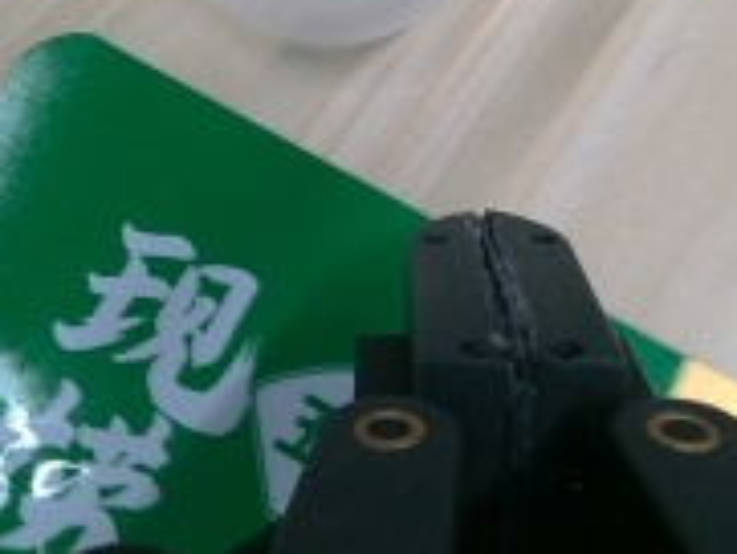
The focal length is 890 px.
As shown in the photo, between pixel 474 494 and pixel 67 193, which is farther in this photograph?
pixel 67 193

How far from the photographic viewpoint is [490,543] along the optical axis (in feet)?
0.263

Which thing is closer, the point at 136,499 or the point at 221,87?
the point at 136,499

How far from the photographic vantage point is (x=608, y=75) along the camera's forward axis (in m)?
0.153

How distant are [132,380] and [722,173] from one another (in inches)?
4.00

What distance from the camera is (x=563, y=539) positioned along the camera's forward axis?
0.080m

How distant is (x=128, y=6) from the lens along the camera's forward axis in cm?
15.5

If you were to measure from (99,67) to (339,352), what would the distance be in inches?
2.61

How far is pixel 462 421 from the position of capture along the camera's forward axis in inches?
3.07

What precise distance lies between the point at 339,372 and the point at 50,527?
0.150 ft

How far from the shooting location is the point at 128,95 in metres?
0.148

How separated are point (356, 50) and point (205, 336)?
0.185ft

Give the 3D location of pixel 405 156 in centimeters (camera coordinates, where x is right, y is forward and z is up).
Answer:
(0.6, 14.7, 2.0)

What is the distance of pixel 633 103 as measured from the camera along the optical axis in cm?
15.1

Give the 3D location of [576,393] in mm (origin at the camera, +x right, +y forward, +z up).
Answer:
(18, 77, -10)

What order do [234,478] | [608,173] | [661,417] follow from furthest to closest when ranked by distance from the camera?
[608,173]
[234,478]
[661,417]

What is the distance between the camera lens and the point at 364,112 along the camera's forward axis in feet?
0.489

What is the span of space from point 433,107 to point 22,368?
77 millimetres

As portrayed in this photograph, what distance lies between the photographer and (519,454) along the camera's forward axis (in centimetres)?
7.8

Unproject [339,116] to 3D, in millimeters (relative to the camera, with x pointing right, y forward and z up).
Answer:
(-5, 149, 27)

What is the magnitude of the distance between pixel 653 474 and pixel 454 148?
9.0cm

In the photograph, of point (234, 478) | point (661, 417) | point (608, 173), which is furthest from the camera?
point (608, 173)

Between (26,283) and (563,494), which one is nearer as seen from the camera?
(563,494)
